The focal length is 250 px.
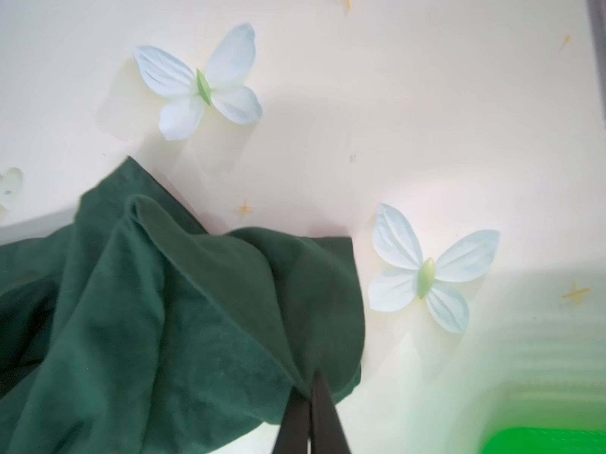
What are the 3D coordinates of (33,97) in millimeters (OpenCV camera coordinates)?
(-252, -113, 248)

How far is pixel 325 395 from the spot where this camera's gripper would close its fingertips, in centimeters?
1.7

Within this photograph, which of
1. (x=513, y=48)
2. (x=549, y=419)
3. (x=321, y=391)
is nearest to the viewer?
(x=321, y=391)

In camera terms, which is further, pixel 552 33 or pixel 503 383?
pixel 552 33

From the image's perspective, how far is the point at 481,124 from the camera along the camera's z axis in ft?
0.760

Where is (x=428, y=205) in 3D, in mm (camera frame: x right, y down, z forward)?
(113, -18, 227)

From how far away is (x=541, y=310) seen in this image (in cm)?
21.5

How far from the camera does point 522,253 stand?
8.65 inches

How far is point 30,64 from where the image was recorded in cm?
25.2

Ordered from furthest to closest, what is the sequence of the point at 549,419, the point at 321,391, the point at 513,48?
the point at 513,48
the point at 549,419
the point at 321,391

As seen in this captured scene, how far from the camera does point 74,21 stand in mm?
254

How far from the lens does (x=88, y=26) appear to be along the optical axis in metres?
0.253

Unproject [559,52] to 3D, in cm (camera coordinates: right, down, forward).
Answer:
(23.8, -15.1, 23.6)

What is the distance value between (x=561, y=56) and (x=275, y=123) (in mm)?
271

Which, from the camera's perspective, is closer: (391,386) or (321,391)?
(321,391)

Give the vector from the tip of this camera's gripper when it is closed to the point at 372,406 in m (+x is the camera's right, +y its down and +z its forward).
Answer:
(0.057, 0.091, 0.120)

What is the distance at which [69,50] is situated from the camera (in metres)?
0.251

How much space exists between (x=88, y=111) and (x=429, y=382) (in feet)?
1.261

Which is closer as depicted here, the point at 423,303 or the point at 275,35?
the point at 423,303

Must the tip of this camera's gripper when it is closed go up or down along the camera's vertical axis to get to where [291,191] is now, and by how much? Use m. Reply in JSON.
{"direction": "up", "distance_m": 0.084}

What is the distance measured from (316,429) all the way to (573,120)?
32.5 cm

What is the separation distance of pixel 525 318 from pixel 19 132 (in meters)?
0.484

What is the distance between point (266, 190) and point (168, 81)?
13.4cm

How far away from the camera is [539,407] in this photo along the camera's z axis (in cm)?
20.8

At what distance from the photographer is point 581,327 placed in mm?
212

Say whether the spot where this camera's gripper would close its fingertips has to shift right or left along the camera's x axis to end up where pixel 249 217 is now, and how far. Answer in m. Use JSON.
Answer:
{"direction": "left", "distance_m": 0.051}

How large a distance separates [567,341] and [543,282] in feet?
0.166
